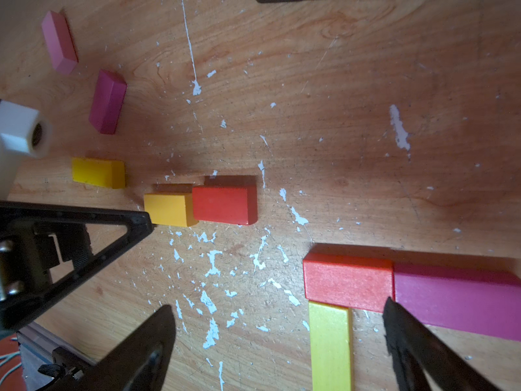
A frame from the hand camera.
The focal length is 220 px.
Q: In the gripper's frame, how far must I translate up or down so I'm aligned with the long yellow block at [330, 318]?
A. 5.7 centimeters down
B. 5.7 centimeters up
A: A
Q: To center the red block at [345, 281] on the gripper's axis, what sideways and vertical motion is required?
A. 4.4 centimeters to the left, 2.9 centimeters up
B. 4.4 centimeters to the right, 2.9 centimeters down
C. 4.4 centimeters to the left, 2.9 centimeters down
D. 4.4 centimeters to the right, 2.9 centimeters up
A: B
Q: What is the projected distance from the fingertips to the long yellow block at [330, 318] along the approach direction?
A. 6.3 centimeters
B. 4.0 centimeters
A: B
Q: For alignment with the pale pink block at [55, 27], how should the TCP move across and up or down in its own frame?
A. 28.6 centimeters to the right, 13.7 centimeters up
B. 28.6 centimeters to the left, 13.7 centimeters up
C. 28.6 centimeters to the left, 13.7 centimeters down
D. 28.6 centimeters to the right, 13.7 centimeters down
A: B
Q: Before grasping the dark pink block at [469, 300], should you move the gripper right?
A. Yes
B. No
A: A
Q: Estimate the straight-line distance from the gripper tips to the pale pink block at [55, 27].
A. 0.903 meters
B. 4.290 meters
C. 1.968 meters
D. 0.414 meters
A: D
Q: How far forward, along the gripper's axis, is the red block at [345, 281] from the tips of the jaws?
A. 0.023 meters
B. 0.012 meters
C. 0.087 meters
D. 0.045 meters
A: D
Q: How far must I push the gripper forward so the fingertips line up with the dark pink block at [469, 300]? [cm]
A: 2.0 centimeters
